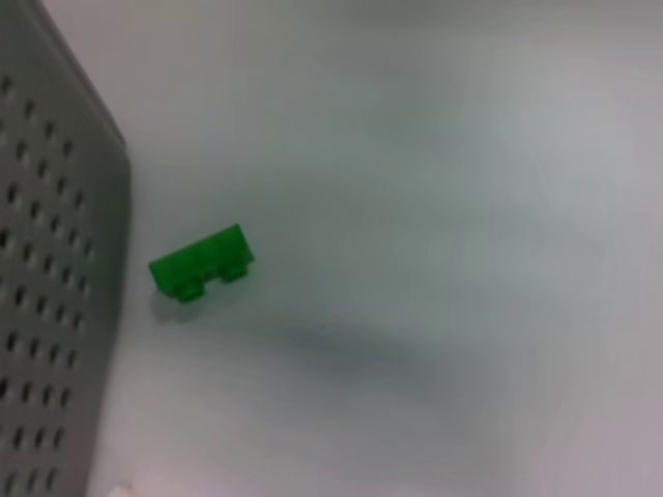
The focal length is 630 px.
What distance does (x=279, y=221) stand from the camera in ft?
0.718

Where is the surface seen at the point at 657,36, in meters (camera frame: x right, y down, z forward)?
(0.121, -0.079, 0.232)

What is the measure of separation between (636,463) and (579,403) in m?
0.023

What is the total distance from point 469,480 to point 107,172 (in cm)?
14.3

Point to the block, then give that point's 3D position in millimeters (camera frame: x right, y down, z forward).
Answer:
[202, 263], at (-39, 3, 200)

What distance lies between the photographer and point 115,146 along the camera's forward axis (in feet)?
0.647

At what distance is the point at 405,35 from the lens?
0.237 m

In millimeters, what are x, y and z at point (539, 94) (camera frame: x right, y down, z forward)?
(77, -57, 228)

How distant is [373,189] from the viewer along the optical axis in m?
0.221

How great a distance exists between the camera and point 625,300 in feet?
0.675

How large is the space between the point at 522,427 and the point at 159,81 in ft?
0.573

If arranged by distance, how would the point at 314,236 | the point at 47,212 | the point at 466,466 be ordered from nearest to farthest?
the point at 47,212 < the point at 466,466 < the point at 314,236

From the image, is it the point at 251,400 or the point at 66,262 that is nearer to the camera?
the point at 66,262

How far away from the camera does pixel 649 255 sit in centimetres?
21.0

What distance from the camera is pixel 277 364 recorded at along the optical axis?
20.5 centimetres

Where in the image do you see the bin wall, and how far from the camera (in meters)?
[52,312], 0.157 meters

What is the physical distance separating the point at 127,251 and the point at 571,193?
0.153m

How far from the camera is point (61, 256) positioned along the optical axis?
161 millimetres

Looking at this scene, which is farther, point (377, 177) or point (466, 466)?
point (377, 177)
